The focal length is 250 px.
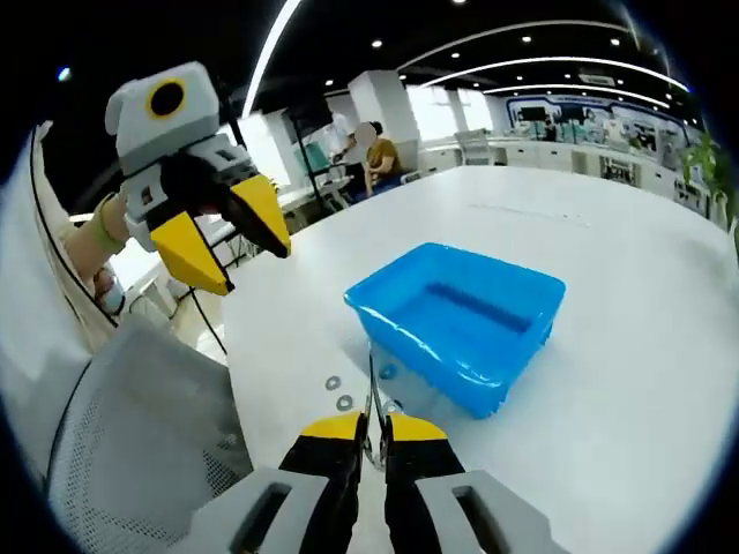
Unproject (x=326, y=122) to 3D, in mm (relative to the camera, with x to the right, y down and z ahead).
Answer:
(-339, -1270, 1450)

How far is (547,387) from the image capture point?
140 mm

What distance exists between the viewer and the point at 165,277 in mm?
3054

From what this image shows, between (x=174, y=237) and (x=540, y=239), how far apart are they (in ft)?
1.365

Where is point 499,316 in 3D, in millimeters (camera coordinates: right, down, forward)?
(121, 20, 209)

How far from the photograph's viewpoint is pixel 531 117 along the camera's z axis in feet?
9.597

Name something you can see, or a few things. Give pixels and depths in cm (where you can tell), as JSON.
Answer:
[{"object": "tweezers", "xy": [372, 387]}, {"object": "washers", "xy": [344, 402], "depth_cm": 19.2}]

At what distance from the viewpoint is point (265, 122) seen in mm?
3136

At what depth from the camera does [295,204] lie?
1.943 m

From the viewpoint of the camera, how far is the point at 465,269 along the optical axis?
0.233 metres

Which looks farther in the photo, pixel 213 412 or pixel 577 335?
pixel 213 412

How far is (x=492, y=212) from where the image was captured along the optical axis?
431mm

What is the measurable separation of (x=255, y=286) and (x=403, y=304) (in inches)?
13.57

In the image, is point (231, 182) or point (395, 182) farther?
point (395, 182)

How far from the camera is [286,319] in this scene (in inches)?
12.91

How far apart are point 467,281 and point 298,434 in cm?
21.6

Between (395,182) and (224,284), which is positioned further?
(395,182)

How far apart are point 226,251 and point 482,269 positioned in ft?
13.967
